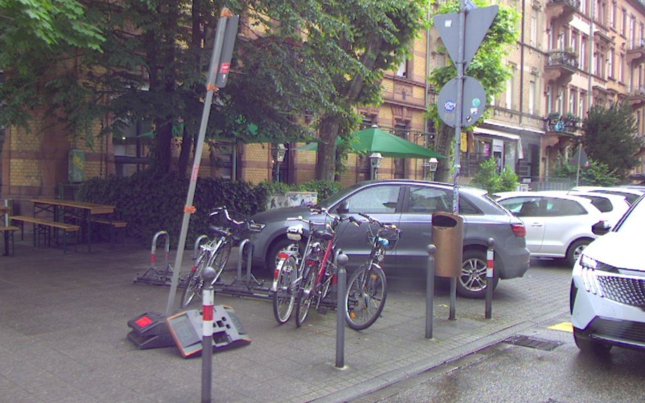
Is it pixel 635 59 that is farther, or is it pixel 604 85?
pixel 635 59

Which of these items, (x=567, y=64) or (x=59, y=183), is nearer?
(x=59, y=183)

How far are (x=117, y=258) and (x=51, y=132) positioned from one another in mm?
5326

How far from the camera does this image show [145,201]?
448 inches

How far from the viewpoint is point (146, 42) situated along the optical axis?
10458 millimetres

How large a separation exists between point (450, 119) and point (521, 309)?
2564 millimetres

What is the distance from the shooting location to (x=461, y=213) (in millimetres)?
8910

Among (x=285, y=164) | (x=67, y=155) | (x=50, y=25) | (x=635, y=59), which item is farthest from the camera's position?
(x=635, y=59)

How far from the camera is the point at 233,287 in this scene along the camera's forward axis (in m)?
7.59

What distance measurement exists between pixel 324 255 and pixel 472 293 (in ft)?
10.5

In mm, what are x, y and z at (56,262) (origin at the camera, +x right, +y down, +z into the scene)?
(-4049, 886, 8807)

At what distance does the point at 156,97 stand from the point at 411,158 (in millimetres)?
17407

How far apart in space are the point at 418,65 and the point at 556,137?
52.0 ft

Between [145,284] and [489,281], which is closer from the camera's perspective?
[145,284]

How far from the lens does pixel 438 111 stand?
24.5ft

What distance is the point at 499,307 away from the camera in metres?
8.10

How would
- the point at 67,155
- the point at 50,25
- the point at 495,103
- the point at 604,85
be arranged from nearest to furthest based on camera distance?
the point at 50,25, the point at 67,155, the point at 495,103, the point at 604,85

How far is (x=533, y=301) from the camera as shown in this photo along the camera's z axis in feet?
28.3

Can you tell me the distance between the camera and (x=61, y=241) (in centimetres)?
1053

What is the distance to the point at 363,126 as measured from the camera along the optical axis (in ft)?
64.6

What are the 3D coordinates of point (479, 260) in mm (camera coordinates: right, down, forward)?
(1847, 678, 7538)

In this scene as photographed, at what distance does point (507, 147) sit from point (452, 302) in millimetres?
27855

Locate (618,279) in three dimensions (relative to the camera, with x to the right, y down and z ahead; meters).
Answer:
(2.52, 0.64, 5.58)
